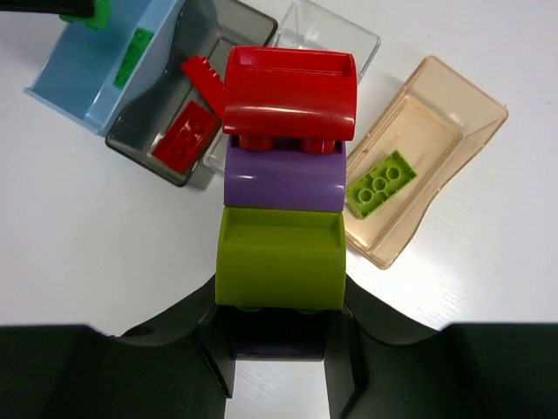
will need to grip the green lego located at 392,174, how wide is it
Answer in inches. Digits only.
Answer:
1
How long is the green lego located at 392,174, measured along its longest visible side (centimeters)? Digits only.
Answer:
7
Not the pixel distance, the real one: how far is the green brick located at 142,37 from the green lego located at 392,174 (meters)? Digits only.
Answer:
0.28
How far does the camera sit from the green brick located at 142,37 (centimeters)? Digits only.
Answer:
34
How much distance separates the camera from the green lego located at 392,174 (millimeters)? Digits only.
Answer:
314
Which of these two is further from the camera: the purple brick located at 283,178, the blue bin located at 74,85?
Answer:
blue bin
